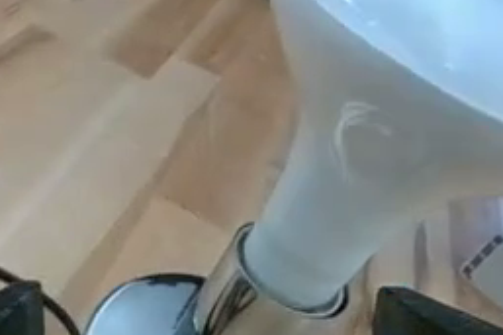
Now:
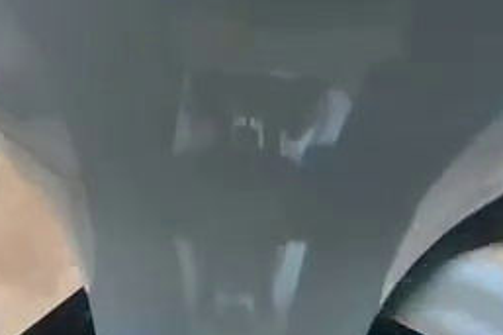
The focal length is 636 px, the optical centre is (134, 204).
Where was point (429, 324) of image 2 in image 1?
out of view
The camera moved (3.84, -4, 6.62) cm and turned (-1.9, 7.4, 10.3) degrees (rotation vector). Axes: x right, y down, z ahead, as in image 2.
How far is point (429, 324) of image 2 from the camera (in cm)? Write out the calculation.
Match in image 1: out of view, so can't triangulate
Estimated depth: about 29.1 cm
